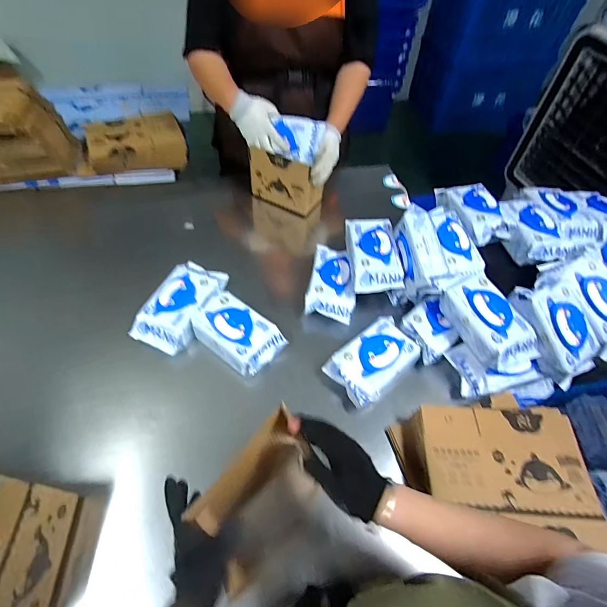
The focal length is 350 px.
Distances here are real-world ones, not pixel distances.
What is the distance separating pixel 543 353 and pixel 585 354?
0.093 m

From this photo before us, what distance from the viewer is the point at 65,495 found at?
575 mm

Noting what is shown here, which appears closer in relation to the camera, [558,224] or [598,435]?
[558,224]

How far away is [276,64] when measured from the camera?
1023 millimetres

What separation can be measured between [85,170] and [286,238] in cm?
70.5

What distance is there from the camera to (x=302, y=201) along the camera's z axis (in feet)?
3.519

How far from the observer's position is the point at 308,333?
0.880 meters

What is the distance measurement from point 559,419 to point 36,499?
90.4 centimetres

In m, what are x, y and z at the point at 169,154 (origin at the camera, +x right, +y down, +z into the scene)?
(-0.444, -0.493, 1.162)

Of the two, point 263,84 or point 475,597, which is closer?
point 475,597

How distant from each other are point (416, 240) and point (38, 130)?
1.115 metres

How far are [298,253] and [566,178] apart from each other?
1709mm

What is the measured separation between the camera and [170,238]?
1403 millimetres

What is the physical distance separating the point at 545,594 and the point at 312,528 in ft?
1.407

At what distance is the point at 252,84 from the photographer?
1.083 meters

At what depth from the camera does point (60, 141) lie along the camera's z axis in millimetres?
1132

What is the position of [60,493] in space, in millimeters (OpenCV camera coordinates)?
(-390, 303, 563)

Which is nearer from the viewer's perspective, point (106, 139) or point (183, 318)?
point (183, 318)

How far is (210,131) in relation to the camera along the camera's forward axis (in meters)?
1.425

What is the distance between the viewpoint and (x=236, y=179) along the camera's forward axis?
1.407 metres

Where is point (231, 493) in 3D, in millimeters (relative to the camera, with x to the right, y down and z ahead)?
(-93, 243, 452)

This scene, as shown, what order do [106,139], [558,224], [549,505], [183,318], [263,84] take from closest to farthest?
[549,505] < [183,318] < [558,224] < [263,84] < [106,139]

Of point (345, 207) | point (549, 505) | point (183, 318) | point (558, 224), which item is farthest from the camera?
point (345, 207)
